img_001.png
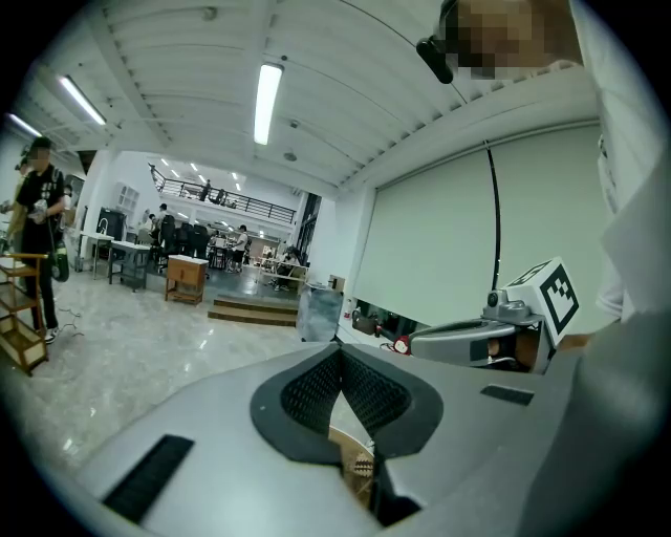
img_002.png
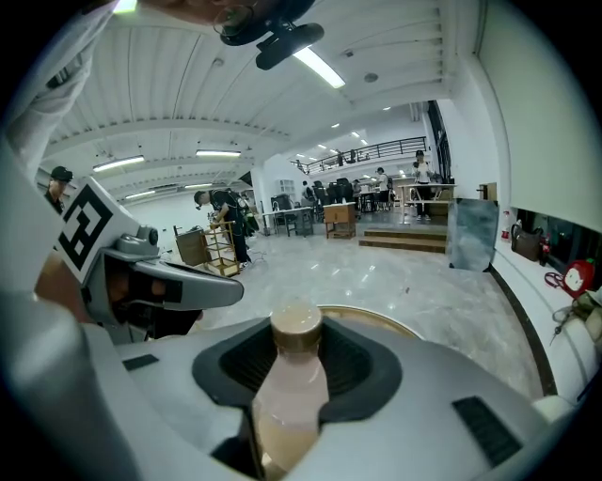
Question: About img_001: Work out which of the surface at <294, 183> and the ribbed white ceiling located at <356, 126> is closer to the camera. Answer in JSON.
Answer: {"value": "ribbed white ceiling located at <356, 126>"}

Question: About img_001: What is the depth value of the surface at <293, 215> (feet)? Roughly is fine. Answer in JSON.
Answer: {"value_ft": 16}

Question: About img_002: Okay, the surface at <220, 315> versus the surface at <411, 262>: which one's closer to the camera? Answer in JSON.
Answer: {"value": "surface at <220, 315>"}

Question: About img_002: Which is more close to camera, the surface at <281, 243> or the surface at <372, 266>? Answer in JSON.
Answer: {"value": "surface at <372, 266>"}

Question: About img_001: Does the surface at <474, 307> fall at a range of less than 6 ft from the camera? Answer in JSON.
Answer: {"value": true}

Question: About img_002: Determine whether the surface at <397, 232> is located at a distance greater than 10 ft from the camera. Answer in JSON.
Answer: {"value": false}

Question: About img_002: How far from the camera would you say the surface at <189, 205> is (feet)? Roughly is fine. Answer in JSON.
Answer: {"value_ft": 14}

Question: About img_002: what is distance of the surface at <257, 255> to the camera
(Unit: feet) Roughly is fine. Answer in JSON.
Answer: {"value_ft": 9}

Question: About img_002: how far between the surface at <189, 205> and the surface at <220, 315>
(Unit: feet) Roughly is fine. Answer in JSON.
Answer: {"value_ft": 17}

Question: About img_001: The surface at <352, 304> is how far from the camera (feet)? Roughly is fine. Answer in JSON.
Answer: {"value_ft": 8}

